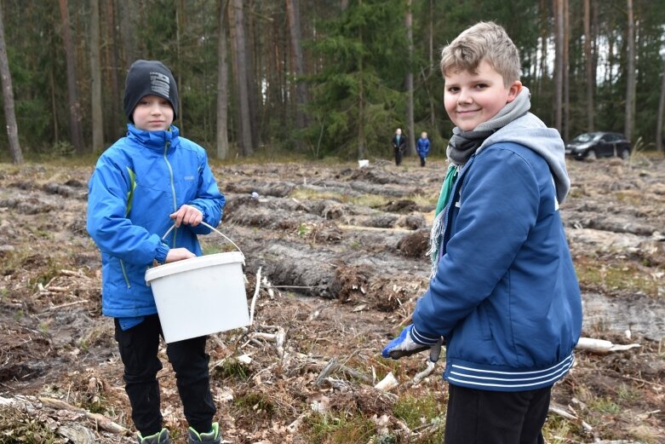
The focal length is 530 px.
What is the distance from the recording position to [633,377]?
12.7 ft

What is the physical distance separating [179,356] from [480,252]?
154 centimetres

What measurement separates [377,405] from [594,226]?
694cm

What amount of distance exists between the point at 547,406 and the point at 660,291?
4491mm

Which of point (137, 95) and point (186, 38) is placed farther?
point (186, 38)

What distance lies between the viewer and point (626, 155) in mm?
25359

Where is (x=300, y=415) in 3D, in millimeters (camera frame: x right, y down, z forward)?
(-183, 1123, 3105)

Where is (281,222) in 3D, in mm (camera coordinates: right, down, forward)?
(-832, 0, 8703)

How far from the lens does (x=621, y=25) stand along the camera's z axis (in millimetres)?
35062

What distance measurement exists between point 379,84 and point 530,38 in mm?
15026

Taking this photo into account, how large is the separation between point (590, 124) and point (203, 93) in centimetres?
2371

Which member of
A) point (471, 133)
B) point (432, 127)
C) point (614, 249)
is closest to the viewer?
point (471, 133)

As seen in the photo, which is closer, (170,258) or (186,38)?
(170,258)

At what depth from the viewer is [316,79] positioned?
23.8 metres

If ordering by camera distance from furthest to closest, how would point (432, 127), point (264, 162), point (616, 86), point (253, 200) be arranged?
point (616, 86), point (432, 127), point (264, 162), point (253, 200)

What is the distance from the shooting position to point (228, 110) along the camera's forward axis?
119 ft

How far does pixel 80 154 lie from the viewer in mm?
25172

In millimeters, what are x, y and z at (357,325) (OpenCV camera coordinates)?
(218, 918, 4727)

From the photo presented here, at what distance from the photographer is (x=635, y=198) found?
1149cm

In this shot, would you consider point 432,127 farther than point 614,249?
Yes

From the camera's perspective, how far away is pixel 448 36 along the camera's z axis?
105ft

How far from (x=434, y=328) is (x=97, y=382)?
2506 millimetres

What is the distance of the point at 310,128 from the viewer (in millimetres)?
24625
